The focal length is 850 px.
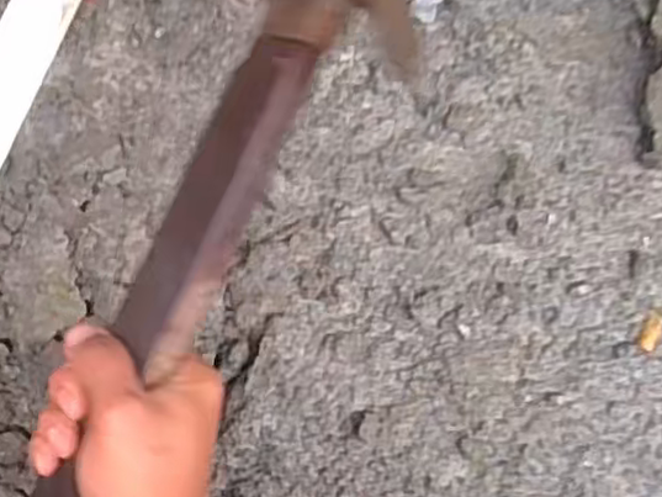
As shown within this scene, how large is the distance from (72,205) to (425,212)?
21.7cm

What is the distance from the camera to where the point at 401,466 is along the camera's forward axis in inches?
20.42

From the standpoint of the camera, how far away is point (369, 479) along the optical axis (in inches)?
20.27

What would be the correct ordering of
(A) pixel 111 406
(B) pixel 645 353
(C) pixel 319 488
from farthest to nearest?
(B) pixel 645 353 > (C) pixel 319 488 > (A) pixel 111 406

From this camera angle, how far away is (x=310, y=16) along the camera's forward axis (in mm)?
374

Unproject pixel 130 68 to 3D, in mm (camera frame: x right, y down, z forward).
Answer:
(-129, -115, 537)

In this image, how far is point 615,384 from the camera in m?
0.553

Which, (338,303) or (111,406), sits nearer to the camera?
(111,406)

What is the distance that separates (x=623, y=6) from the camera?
0.586m

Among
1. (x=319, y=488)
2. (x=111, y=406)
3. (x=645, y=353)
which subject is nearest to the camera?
(x=111, y=406)

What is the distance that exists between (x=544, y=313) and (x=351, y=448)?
0.144m

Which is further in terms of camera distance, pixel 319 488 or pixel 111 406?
pixel 319 488

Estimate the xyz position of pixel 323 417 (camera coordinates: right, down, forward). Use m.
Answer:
(-0.006, 0.103, 0.518)

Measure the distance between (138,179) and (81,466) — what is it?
0.216m

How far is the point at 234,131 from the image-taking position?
38.0 centimetres

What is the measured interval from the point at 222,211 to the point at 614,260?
0.297 m

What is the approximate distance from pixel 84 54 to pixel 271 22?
195 millimetres

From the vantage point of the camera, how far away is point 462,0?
569mm

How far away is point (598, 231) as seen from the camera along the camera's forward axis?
1.883 ft

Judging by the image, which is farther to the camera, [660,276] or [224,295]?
[660,276]

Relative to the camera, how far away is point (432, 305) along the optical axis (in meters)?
0.539

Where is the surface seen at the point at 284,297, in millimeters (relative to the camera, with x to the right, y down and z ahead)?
(-30, 30, 521)

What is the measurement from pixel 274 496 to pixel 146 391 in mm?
141
